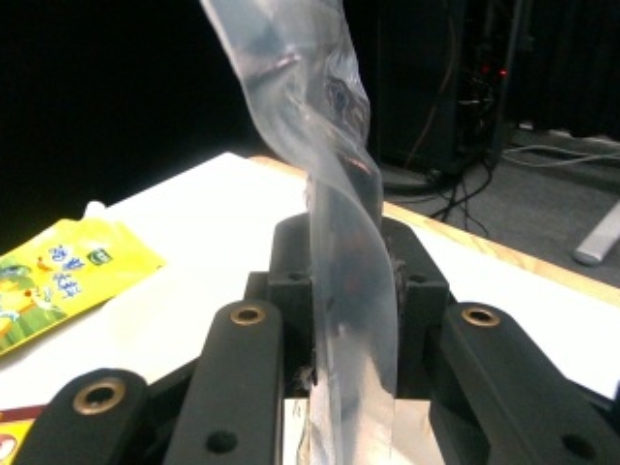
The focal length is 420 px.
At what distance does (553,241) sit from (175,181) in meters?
1.261

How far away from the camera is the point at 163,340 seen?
0.348 metres

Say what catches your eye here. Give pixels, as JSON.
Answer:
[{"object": "bag", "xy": [324, 117]}]

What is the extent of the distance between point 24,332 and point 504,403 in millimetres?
403

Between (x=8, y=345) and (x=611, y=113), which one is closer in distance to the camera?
(x=8, y=345)

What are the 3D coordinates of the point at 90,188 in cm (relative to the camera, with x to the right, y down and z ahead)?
(-60.2, -12.0, 113.1)

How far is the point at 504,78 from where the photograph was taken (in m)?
1.357

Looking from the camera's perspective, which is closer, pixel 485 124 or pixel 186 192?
pixel 186 192

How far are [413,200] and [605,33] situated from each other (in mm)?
971

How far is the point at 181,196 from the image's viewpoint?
1.791 feet

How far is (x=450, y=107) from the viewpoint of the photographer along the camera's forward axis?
1.427 m

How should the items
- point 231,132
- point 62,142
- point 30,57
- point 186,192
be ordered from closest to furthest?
point 186,192
point 30,57
point 62,142
point 231,132

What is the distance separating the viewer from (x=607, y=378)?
285 millimetres

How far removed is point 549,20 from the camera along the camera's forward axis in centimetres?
170.9

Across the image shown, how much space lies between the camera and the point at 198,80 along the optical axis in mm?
1305

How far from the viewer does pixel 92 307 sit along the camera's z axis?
0.388 meters

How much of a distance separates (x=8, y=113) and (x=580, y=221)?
5.583ft

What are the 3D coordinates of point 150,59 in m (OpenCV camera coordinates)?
(-0.449, -0.487, 1.163)
